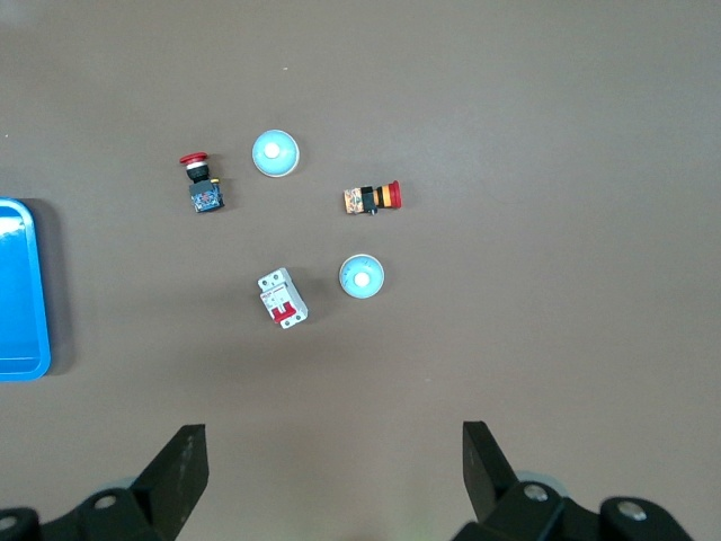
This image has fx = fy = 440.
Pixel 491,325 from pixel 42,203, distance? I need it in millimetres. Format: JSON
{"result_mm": 680}
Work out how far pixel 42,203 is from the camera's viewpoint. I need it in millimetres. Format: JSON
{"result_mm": 623}
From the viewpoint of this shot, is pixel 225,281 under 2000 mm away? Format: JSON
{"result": true}
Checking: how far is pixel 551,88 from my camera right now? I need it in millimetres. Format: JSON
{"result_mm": 606}
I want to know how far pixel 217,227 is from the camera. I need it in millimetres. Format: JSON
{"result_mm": 630}
